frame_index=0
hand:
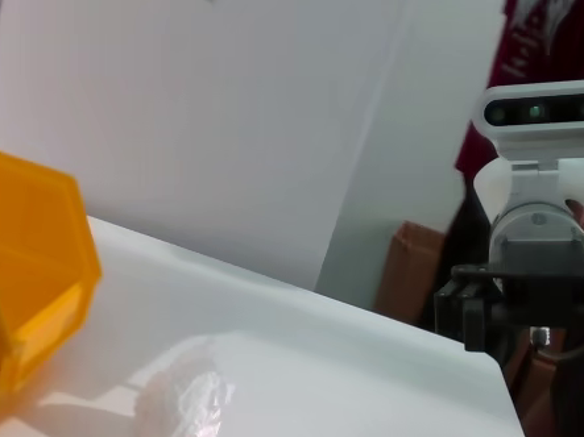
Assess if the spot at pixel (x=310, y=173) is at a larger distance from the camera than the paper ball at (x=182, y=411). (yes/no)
Yes
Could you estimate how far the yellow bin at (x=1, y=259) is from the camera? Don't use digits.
Fifty-four centimetres
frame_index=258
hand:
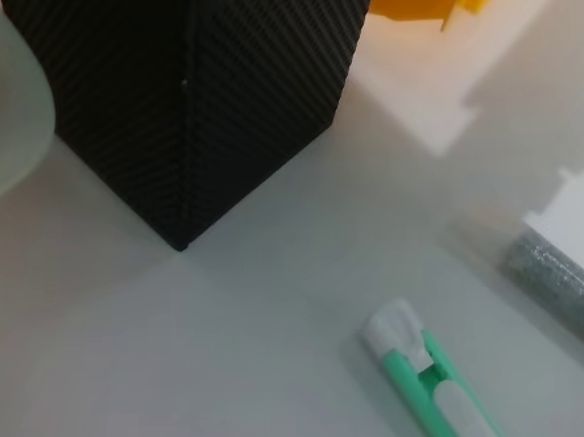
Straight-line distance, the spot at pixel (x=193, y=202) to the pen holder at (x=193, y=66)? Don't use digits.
Six centimetres
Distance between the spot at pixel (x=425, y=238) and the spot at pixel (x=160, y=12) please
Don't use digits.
Thirteen centimetres
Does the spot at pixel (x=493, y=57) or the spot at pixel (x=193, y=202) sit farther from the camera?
The spot at pixel (x=493, y=57)
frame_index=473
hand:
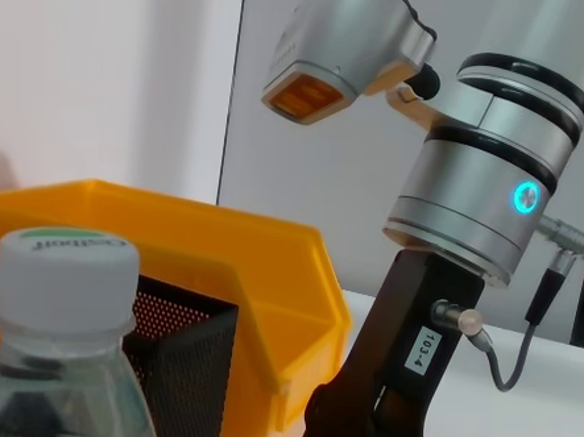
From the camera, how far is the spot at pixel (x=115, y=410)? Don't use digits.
Nineteen centimetres
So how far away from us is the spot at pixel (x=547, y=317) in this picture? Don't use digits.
Eighty-three centimetres
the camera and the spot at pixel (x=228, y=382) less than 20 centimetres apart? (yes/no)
No
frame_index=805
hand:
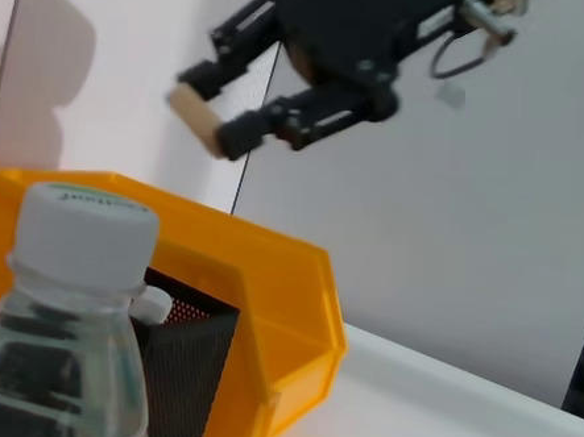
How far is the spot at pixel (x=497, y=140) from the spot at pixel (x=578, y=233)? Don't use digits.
Twelve centimetres
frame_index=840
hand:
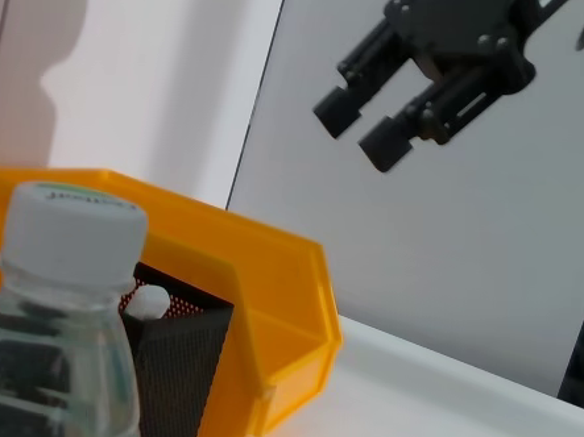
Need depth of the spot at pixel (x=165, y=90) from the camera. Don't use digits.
Seventy centimetres
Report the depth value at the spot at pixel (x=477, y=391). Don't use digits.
Seventy-three centimetres
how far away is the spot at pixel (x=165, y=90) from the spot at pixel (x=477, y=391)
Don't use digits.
Thirty-nine centimetres
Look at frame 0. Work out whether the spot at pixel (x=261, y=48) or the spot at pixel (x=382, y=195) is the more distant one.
The spot at pixel (x=382, y=195)
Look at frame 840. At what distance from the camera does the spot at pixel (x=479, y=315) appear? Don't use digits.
Eighty-four centimetres
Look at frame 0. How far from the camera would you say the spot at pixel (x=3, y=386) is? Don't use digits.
Forty-three centimetres
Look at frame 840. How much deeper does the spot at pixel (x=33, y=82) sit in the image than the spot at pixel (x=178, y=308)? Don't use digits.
Fifteen centimetres
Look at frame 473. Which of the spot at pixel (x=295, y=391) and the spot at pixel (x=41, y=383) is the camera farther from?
The spot at pixel (x=295, y=391)
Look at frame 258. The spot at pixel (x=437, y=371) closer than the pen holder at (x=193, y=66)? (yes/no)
No
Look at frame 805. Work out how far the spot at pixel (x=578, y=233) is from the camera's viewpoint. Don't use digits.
Eighty centimetres
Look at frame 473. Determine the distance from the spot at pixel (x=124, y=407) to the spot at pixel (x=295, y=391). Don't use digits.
Twenty-seven centimetres
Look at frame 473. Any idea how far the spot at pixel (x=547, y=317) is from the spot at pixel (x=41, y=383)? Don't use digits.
Seventy-two centimetres
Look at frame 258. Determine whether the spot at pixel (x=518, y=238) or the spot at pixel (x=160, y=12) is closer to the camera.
The spot at pixel (x=160, y=12)
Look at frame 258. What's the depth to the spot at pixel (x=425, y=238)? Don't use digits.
Twenty-six centimetres
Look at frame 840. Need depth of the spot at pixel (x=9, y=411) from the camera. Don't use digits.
Eighteen centimetres
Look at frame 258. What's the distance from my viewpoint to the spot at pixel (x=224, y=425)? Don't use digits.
Twenty-two centimetres
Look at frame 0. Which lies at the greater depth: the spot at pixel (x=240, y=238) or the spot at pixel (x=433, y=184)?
The spot at pixel (x=433, y=184)
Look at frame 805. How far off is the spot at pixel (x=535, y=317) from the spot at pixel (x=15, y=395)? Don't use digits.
Seventy-one centimetres
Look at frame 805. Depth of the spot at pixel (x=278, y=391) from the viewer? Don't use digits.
Forty-three centimetres
